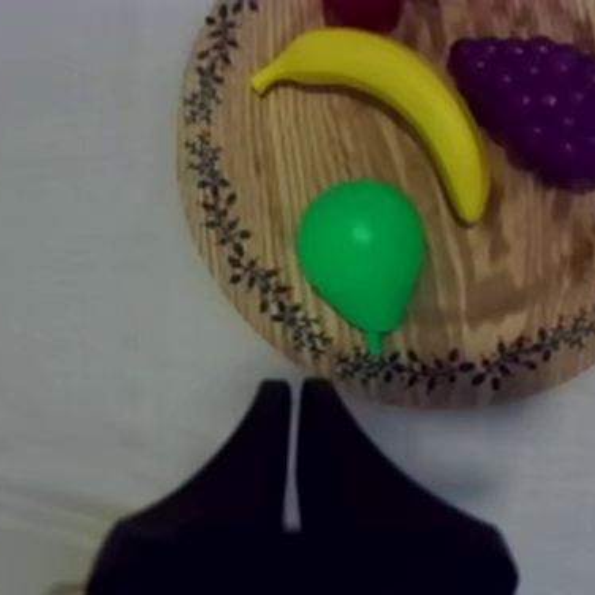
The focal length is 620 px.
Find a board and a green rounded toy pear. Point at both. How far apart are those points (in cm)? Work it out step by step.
Board: pixel (543, 279), depth ~ 33.6 cm
Green rounded toy pear: pixel (360, 244), depth ~ 30.6 cm
Gap across the image ~ 11.6 cm
Depth gap = 33.6 - 30.6 = 3.0 cm
Distance = sqrt(gap across the image**2 + depth gap**2) = sqrt(11.6**2 + 3.0**2) = 12.0 cm
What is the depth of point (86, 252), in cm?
41.4
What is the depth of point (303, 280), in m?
0.367
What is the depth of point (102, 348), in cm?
42.0
